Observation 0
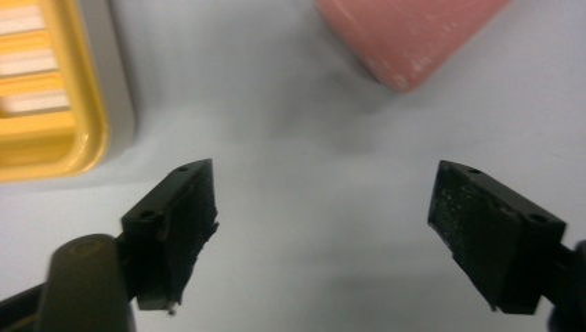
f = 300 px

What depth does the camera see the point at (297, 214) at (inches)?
Approximately 6.2 inches.
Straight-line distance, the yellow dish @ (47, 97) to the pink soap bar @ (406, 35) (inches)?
Around 6.1 inches, point to point.
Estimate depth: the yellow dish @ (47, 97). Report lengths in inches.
About 5.3 inches from the camera.
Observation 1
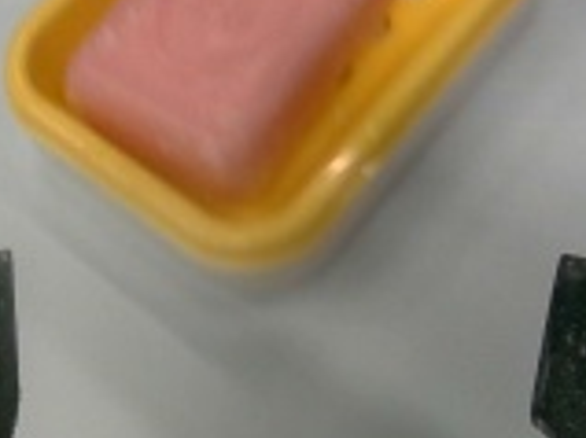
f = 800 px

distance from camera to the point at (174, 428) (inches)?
Looks like 7.5 inches.
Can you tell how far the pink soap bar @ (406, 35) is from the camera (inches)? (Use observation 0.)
That's 4.1 inches.
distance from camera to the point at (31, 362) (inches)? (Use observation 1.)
It's about 7.9 inches away.
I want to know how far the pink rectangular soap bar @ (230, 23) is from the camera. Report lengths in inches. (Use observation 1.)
Roughly 7.4 inches.
